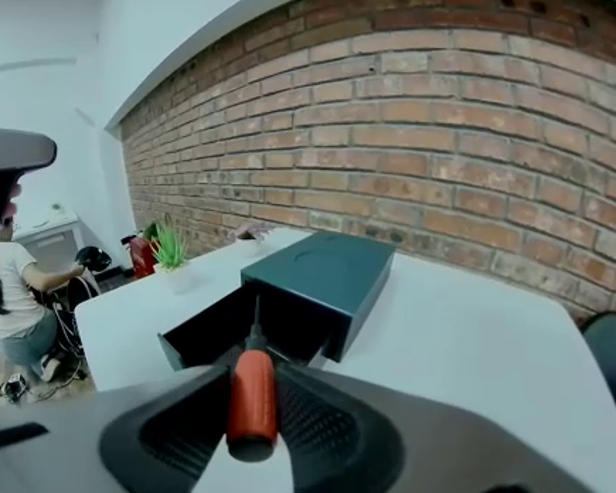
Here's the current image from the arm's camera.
Estimate the camera's range to the screwdriver located at 251,407.
=> about 8.3 cm
What's the camera's distance to the spot at pixel 187,104?
=> about 76.6 cm
the spot at pixel 333,162 further from lens than the spot at pixel 289,429
(Y/N)
=> Y
Checking: how far is the spot at pixel 214,223 from my camera right now?
=> about 88.9 cm
Estimate how far from the lens the spot at pixel 428,248 is.
=> about 50.3 cm
